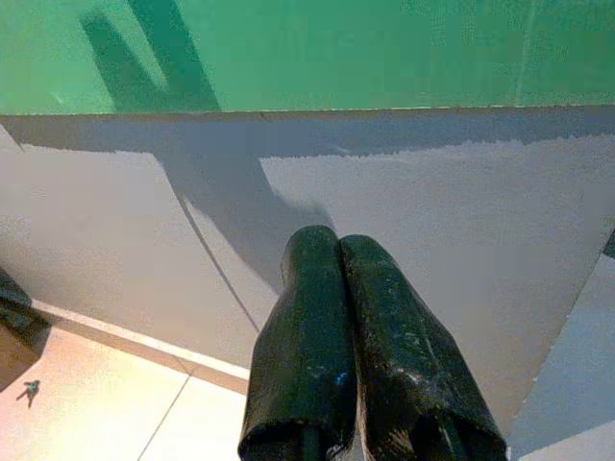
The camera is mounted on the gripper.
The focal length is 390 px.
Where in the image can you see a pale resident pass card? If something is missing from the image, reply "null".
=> null
i need the depth for the spot at (292, 54)
Round it. Don't use digits.
=> twenty-three centimetres
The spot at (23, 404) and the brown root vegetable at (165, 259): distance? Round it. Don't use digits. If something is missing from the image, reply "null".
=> null
Where in the image can you see the grey wall? If something is missing from the image, reply "null".
=> (432, 221)
